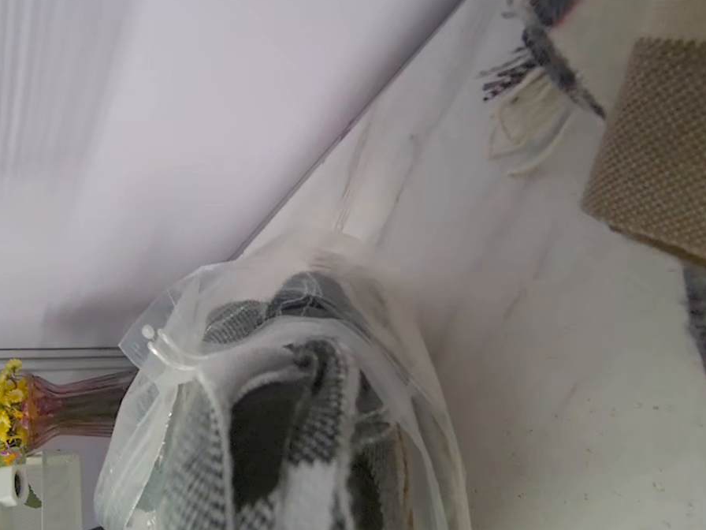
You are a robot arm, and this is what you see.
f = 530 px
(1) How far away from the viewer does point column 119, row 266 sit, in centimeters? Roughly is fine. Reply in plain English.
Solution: The distance between the lens and point column 119, row 266 is 61 centimeters.
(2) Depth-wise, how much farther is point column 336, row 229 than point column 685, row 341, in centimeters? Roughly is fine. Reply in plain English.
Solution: Point column 336, row 229 is farther from the camera than point column 685, row 341 by 19 centimeters.
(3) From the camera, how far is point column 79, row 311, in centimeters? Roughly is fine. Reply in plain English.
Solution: From where the picture was taken, point column 79, row 311 is about 70 centimeters away.
